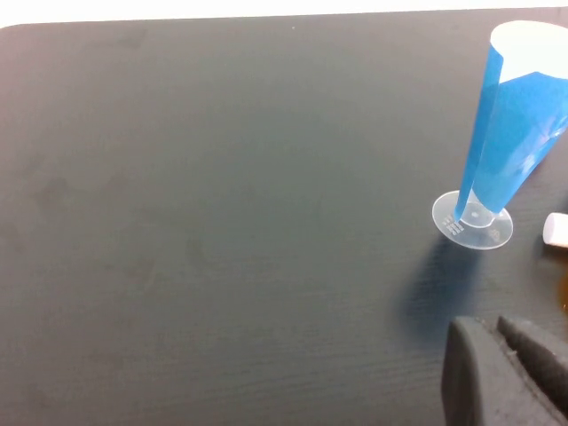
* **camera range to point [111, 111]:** 44 centimetres
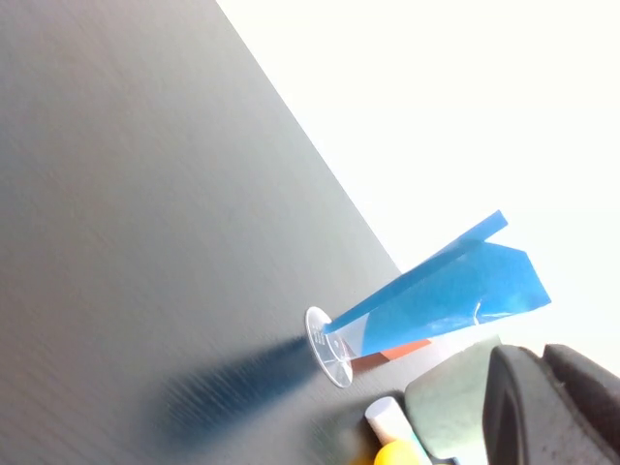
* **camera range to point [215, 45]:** 48 centimetres
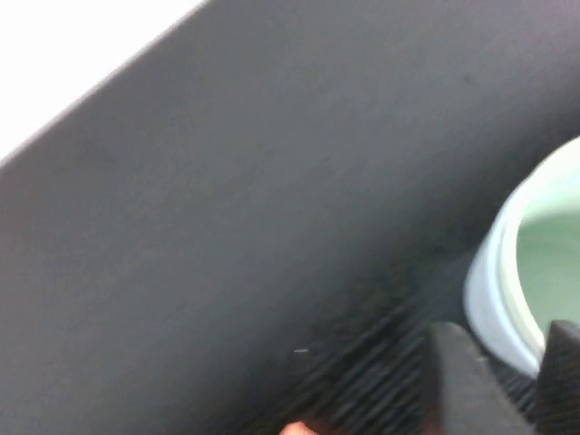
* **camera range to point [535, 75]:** 30 centimetres
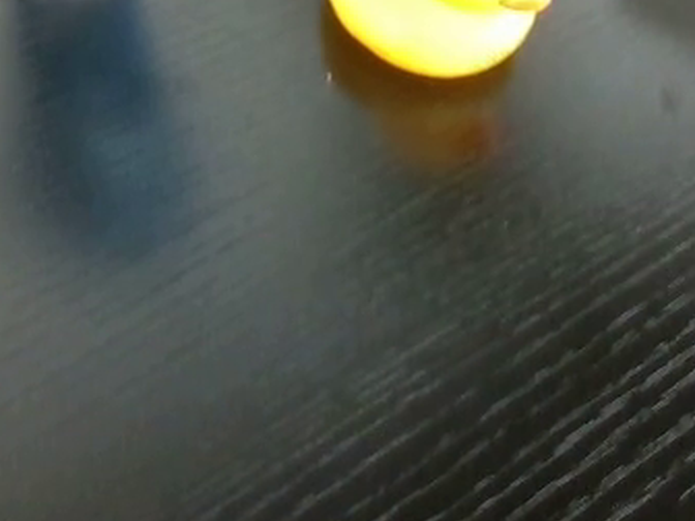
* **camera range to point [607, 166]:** 28 centimetres
